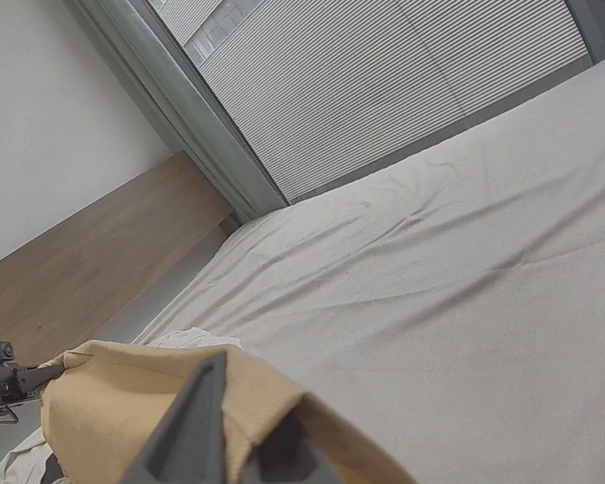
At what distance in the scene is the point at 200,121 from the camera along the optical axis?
49.75 inches

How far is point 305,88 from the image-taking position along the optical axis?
120.1cm

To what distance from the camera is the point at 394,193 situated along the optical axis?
2.877 ft

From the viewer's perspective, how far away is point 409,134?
1151mm

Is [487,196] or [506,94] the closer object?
[487,196]

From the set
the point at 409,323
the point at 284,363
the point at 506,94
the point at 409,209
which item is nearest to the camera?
the point at 409,323

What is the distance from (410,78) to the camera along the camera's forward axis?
104.4 cm

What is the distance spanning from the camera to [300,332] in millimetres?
594

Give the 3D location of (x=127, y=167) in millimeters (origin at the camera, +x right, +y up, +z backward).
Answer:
(-771, 319, -1264)

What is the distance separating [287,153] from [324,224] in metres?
0.55

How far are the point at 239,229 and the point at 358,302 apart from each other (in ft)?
3.27

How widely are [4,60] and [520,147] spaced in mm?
1834

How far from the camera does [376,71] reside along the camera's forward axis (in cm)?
107.0

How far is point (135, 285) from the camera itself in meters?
1.10

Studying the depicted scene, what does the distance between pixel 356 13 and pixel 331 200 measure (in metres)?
0.67

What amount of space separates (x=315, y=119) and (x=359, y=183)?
0.35 meters

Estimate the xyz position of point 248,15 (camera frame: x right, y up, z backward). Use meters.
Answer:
(-0.187, 0.910, -1.100)

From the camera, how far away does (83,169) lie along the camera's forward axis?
1.09 metres

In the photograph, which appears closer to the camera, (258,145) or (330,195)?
(330,195)

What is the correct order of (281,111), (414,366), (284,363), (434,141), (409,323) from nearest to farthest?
(414,366)
(409,323)
(284,363)
(434,141)
(281,111)

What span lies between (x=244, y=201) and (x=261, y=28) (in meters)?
0.77

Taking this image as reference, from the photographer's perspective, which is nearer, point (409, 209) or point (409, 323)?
point (409, 323)

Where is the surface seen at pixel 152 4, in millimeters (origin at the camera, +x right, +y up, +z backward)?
(-694, 1156, -1192)
